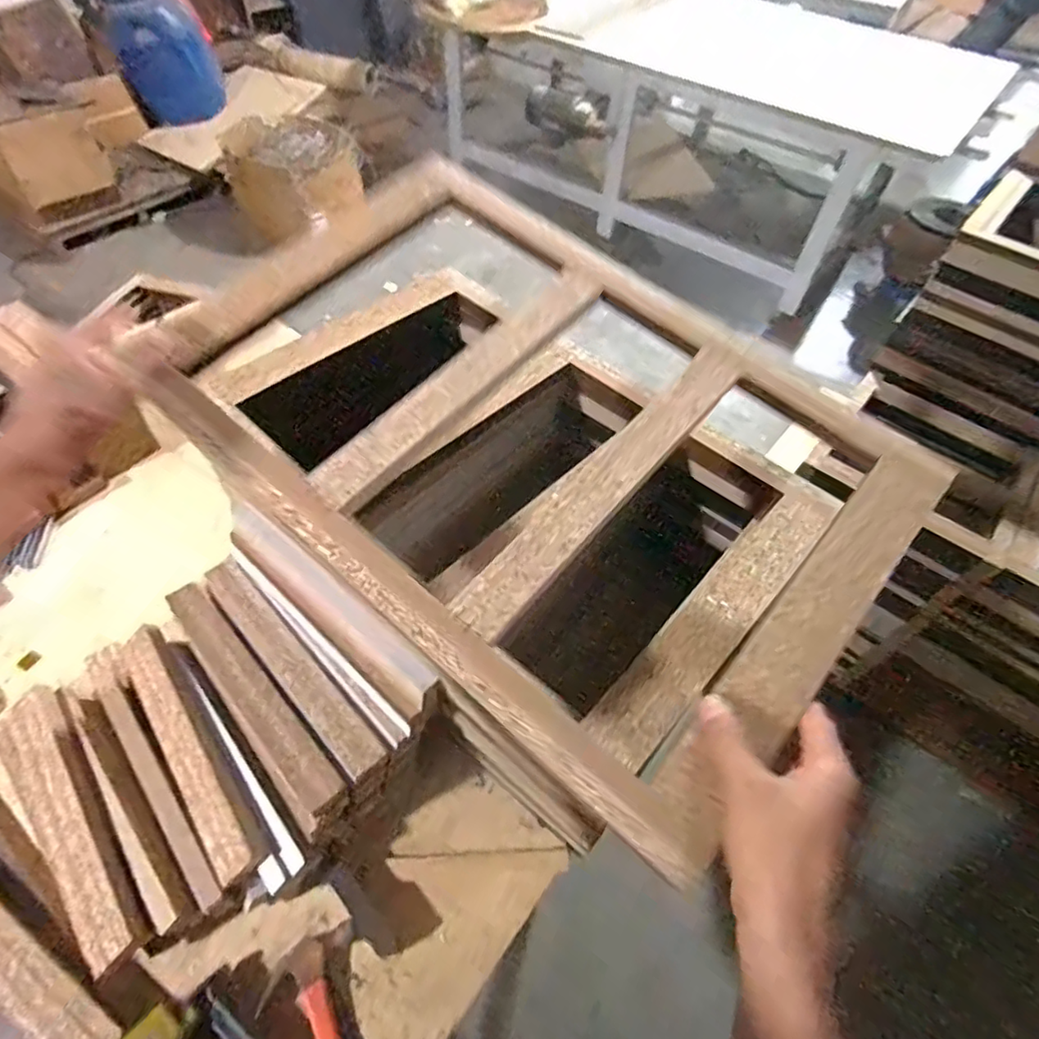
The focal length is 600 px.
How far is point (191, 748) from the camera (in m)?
0.630
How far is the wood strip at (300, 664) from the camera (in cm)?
64.5
